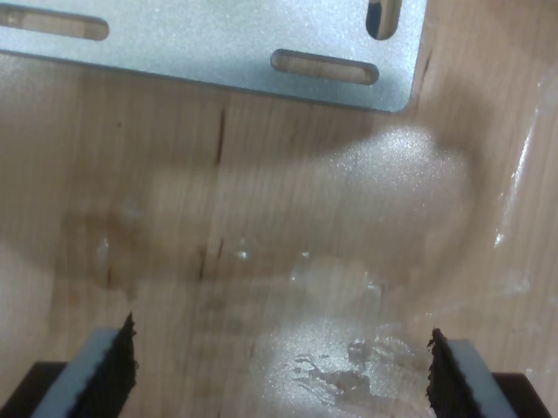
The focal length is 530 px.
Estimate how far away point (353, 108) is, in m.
0.162
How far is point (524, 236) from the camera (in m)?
0.174
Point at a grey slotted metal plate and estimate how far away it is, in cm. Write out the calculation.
Position in the image: (219, 44)
Edges: (36, 55), (417, 55)
Apparent size = 417 - 36 = 381 px
Real size: about 10.8 cm
Distance from the camera = focal length * real size / apparent size = 530 * 10.8 / 381 = 15.0 cm
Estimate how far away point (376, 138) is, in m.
0.165
